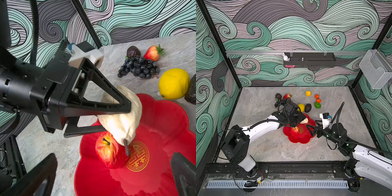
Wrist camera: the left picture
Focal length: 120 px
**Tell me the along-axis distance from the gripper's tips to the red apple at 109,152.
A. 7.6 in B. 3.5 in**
B

